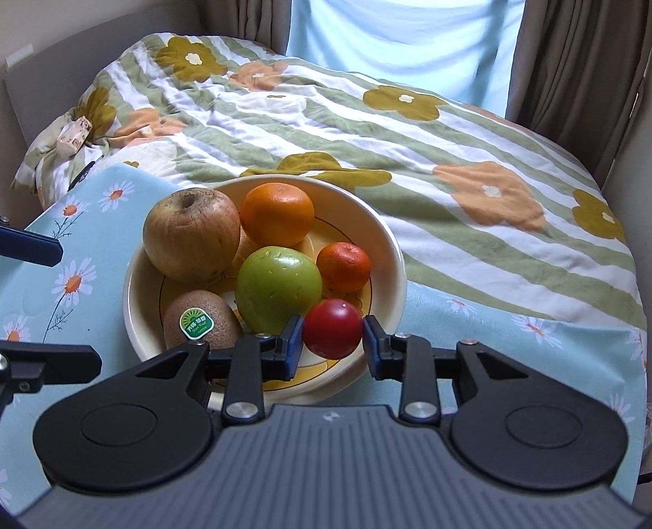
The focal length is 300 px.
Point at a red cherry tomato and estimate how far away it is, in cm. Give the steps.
Position in the image: (333, 324)
Endpoints: (317, 355), (348, 303)
Apparent size = sqrt((348 - 317)^2 + (355 - 303)^2) = 61 px
Physical size ≈ 3.0 cm
Distance from the camera = focal length * physical size / apparent size = 300 * 3.0 / 61 = 14.8 cm
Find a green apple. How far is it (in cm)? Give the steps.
Position in the image: (279, 281)
Endpoints: (239, 312), (311, 260)
Apparent size = sqrt((311 - 239)^2 + (312 - 260)^2) = 89 px
Physical size ≈ 5.5 cm
Distance from the camera = focal length * physical size / apparent size = 300 * 5.5 / 89 = 18.5 cm
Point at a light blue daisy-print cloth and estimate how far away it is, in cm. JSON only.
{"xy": [71, 302], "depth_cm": 20.3}
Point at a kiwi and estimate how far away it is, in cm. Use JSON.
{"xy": [227, 329], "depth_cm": 16.4}
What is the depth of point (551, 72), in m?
0.80
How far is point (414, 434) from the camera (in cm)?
4.7
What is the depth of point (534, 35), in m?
0.74
